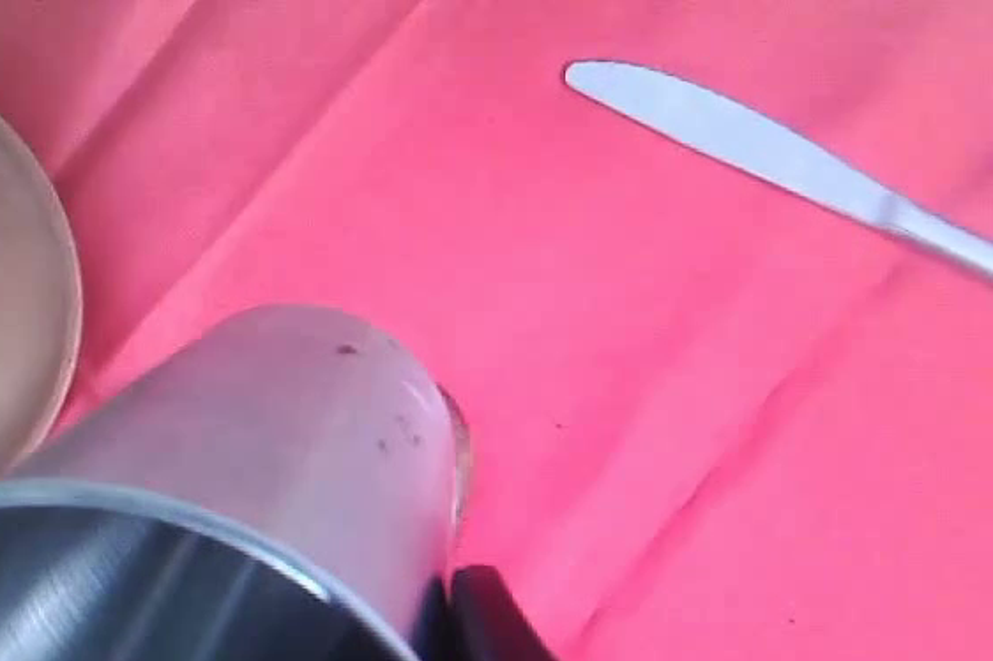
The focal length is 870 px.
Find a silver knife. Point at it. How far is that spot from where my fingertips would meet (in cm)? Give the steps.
Where the fingertips would meet: at (435, 634), depth ≈ 12.0 cm
Silver knife: at (748, 149), depth ≈ 25.5 cm
Forward = object depth - fingertip depth = 25.5 - 12.0 = 13.5 cm
Right of the fingertips ≈ 9.3 cm
Down from the fingertips ≈ -10.3 cm
Straight-line distance = √(forward² + right² + down²) = √(13.5² + 9.3² + (-10.3)²) = 19.4 cm
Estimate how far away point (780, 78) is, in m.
0.254
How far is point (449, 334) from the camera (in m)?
0.260
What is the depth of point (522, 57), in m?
0.261
